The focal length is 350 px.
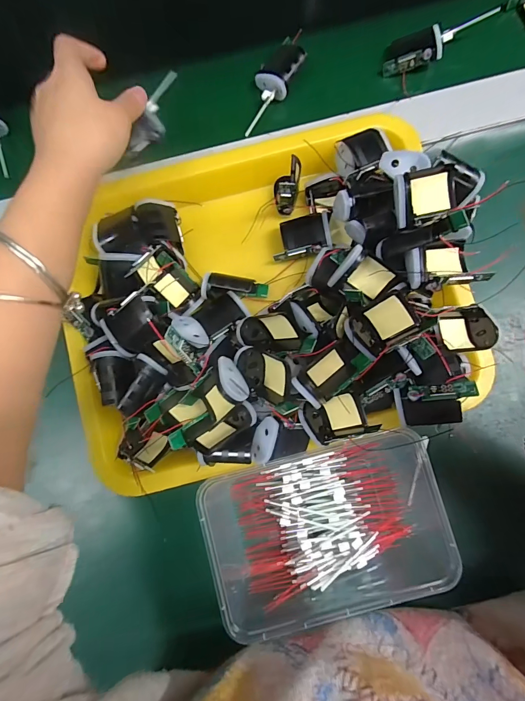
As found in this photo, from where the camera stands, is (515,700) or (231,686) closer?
(515,700)

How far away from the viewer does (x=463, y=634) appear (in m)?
0.222

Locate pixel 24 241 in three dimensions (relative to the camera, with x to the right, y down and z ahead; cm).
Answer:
(-13.7, -6.2, 19.9)

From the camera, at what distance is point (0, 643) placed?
143 millimetres

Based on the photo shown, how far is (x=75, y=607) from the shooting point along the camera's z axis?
310mm

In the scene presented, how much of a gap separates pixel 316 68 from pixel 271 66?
0.200 feet

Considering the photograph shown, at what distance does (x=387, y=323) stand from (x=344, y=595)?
0.680ft

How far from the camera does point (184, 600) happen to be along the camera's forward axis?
30.2cm

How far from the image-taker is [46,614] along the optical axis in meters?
0.167

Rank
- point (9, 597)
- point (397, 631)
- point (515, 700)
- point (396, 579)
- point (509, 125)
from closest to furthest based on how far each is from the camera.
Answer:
point (9, 597)
point (515, 700)
point (397, 631)
point (396, 579)
point (509, 125)

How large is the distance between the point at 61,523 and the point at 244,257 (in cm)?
24.0

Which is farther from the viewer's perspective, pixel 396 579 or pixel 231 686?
pixel 396 579

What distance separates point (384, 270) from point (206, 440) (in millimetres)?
177

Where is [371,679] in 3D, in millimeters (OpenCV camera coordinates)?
(59, 177, 187)

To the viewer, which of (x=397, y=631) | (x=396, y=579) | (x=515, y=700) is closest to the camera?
(x=515, y=700)

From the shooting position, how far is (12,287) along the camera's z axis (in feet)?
0.654

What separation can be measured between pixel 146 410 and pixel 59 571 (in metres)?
0.109

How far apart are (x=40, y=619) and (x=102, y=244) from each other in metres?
0.262

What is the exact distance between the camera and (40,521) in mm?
174

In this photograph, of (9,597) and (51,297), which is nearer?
(9,597)

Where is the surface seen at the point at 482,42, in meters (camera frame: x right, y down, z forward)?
(0.232, -0.324, 0.364)

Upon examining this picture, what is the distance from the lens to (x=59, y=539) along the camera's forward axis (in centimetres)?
18.5

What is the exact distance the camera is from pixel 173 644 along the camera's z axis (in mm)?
290
